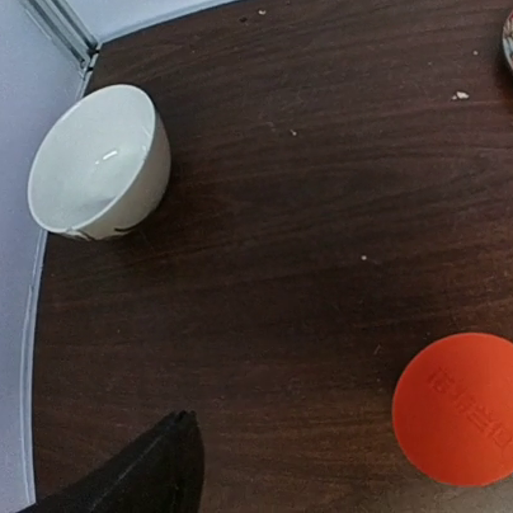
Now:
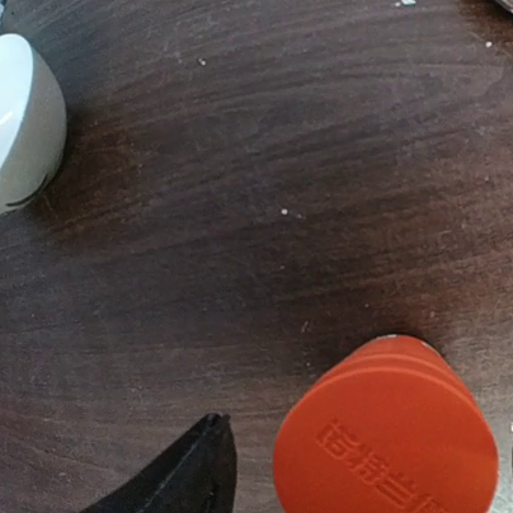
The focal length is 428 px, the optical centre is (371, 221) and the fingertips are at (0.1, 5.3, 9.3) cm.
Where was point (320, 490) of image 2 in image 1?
[426, 421]
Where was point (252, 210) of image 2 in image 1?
[336, 255]
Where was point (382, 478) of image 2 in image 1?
[471, 411]
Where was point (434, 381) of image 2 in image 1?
[508, 349]
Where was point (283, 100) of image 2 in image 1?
[363, 170]
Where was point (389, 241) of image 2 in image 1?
[447, 284]
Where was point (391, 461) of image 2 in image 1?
[477, 399]
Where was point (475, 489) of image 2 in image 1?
out of view
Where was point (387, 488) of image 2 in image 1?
[474, 418]
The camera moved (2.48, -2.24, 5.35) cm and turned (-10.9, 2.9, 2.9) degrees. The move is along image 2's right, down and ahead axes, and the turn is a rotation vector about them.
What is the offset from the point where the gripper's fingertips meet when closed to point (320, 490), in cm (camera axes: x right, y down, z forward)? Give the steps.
Match in image 1: (426, 421)
Lens distortion: too large to triangulate
Depth by eye ~ 8.2 cm
Right of the camera ~ -1.1 cm
Down from the camera ~ 6.0 cm
From the fingertips = (right, down, depth) - fingertips = (-1.1, 6.0, 8.2) - (0.1, 5.3, 9.3) = (-1.2, 0.7, -1.1) cm
Between the fingers? yes
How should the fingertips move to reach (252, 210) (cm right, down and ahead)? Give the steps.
Match in image 1: (336, 255)
Lens distortion: small
With the camera's turn undone = (336, 255) rotated by (10.9, -2.9, -2.9) degrees = (314, 176)
Disparity in x = 314 - 252 = 62 px
Pixels from centre = 314 - 371 = -57 px
Depth = (focal length * move right - pixels from centre * move ahead) / disparity = (428 * 2.48 - (-57) * 5.35) / 62 = (1061.44 - (-304.95)) / 62 = 1366.39 / 62 = 22.0 cm
Right of the camera ~ -6.3 cm
Down from the camera ~ -0.6 cm
From the fingertips = (right, down, depth) - fingertips = (-6.3, -0.6, 22.0) - (0.1, 5.3, 9.3) = (-6.4, -5.9, 12.7) cm
Between the fingers? no
